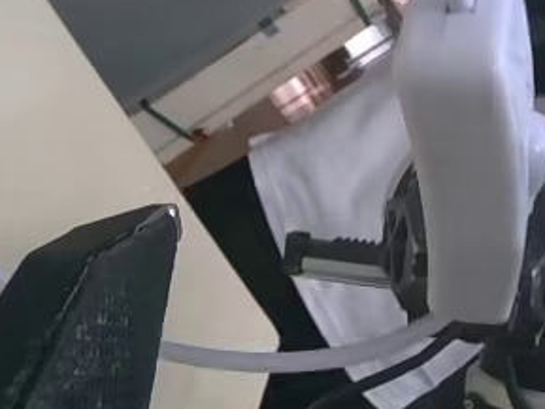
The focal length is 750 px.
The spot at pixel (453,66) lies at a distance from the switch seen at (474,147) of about 1.2 cm.
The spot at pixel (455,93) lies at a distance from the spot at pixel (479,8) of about 1.0 cm.
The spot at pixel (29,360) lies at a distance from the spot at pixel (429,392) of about 81.5 cm.
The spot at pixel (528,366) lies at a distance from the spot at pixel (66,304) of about 28.0 cm.
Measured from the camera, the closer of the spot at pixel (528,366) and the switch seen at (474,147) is the switch seen at (474,147).
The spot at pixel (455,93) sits 7.9 cm from the camera.
